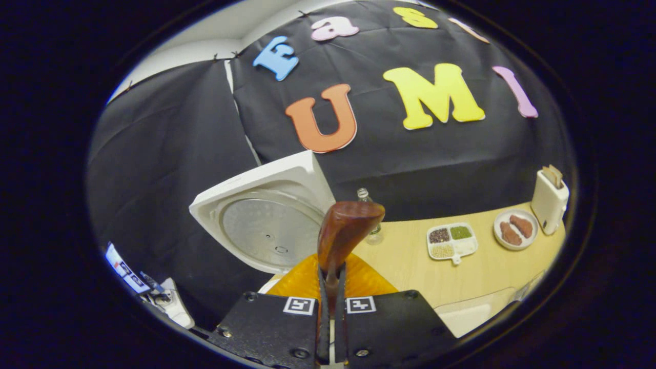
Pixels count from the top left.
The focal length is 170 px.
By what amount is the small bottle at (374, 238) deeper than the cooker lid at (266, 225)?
317 mm
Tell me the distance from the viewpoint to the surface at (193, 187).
729 mm
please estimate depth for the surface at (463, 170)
476 mm
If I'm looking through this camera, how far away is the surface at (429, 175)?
553 mm
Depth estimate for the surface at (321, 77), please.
563 mm
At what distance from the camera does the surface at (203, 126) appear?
635 mm
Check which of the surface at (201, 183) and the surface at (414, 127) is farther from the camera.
The surface at (201, 183)
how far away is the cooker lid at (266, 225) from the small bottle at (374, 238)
417 mm
